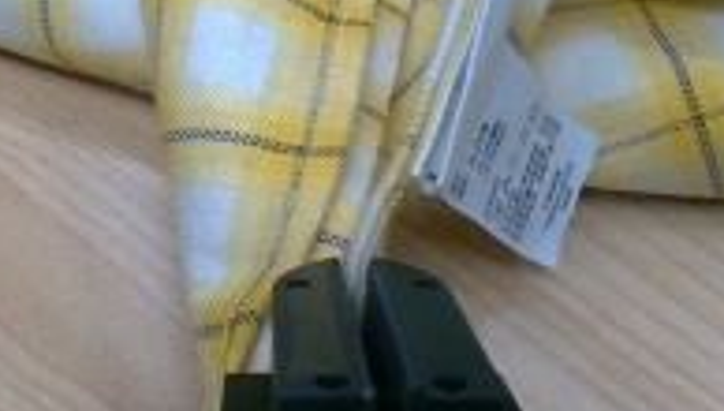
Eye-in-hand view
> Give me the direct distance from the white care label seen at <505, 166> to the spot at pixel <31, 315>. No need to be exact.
88 mm.
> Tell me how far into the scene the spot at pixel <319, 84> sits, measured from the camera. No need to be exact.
121 mm.
